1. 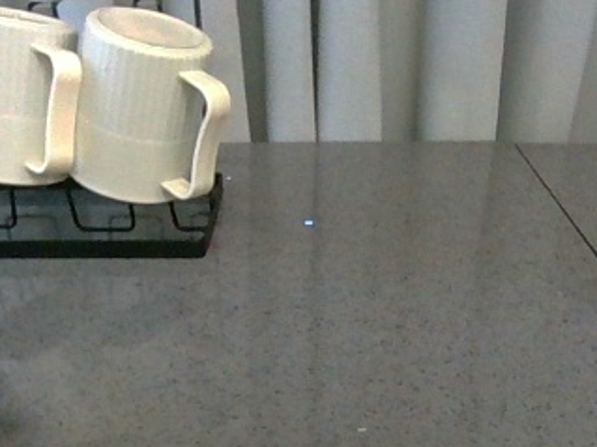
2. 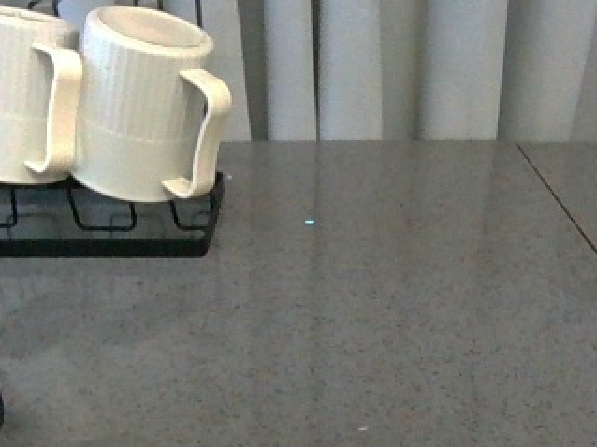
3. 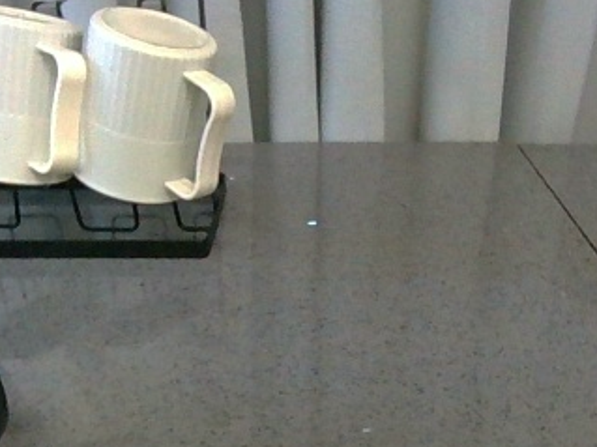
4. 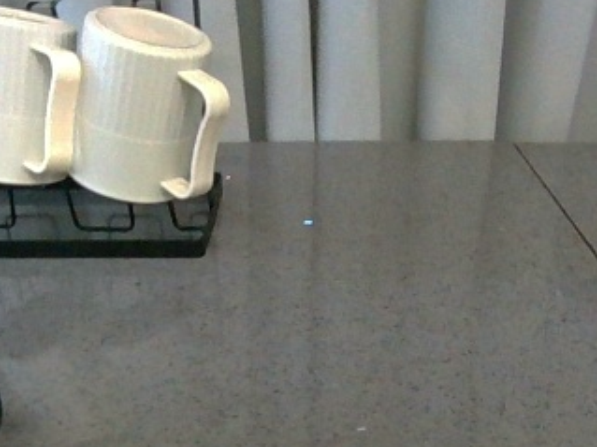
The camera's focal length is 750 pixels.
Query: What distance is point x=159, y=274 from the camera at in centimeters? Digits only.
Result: 48.7
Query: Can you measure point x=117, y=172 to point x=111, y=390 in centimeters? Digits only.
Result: 14.5
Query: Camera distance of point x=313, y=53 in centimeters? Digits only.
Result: 72.9
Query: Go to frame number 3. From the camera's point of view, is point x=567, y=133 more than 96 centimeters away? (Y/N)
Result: N.
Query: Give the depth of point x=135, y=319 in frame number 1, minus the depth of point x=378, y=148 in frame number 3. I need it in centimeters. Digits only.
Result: -28.1
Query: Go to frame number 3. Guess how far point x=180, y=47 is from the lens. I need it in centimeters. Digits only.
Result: 43.8
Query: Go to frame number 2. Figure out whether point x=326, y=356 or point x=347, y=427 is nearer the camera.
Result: point x=347, y=427
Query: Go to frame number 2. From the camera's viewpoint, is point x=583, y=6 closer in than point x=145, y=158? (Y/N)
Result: N.
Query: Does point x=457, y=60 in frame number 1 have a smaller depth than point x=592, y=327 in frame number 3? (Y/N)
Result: N.
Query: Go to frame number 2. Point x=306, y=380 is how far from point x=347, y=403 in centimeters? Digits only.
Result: 2.8
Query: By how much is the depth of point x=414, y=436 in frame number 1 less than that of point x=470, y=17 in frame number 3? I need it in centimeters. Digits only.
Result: 35.7
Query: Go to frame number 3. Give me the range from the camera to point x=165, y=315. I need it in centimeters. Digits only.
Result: 43.9
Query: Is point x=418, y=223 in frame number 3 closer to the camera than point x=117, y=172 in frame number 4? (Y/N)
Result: N.
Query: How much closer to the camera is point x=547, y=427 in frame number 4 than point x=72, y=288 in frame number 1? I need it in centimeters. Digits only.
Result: 12.2
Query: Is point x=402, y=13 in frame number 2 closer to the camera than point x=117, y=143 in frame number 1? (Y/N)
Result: N.
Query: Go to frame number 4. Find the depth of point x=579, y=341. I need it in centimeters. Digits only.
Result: 41.3
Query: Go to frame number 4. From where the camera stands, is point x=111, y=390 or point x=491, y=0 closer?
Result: point x=111, y=390
